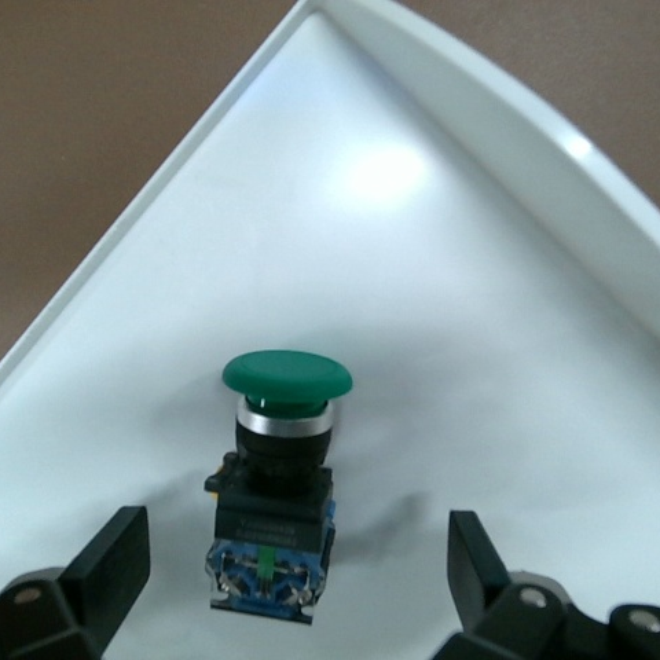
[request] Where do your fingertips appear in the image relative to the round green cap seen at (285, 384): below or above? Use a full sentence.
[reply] In the image, the fingertips are below the round green cap seen at (285, 384).
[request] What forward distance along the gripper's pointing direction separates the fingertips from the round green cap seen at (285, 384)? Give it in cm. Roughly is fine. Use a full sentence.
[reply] Looking down the gripper's axis, the fingertips are behind the round green cap seen at (285, 384) by 2 cm.
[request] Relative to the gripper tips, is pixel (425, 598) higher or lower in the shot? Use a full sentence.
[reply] In the shot, pixel (425, 598) appears lower than the gripper tips.
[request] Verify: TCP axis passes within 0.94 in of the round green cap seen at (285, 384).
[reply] nope
